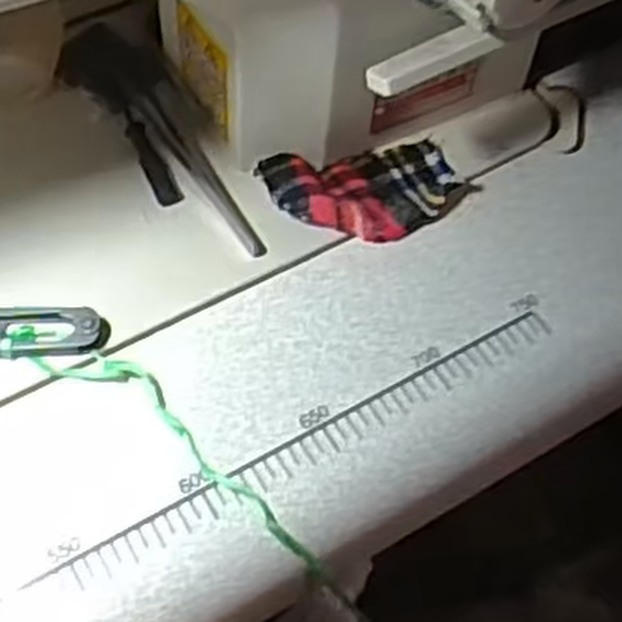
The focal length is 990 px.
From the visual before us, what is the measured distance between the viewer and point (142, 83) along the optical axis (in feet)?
1.45

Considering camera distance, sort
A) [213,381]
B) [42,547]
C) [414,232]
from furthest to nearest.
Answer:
[414,232], [213,381], [42,547]

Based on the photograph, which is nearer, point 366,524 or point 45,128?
point 366,524

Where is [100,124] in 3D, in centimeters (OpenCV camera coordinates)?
(-9.3, -8.2, 42.8)

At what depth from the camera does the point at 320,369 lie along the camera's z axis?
0.37 meters

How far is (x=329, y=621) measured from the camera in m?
0.52

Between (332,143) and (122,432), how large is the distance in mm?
151

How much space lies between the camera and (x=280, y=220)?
0.41 m

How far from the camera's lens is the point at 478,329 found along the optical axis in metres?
0.39

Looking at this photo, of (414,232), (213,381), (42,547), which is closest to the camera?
(42,547)

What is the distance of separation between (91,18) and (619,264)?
0.27 metres

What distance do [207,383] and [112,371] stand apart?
1.40 inches

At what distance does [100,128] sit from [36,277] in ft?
0.26

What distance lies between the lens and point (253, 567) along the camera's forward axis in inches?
13.34

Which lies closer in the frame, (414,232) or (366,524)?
(366,524)

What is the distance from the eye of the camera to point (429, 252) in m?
0.40

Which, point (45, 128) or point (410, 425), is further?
point (45, 128)

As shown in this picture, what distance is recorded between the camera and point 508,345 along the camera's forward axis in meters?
0.38

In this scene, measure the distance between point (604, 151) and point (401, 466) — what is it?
174mm

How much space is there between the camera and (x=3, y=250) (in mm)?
396

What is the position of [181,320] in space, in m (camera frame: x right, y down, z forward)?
(-0.050, 0.003, 0.382)

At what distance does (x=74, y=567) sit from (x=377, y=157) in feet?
0.69

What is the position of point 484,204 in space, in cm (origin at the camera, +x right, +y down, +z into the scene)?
(7.3, -4.5, 41.7)
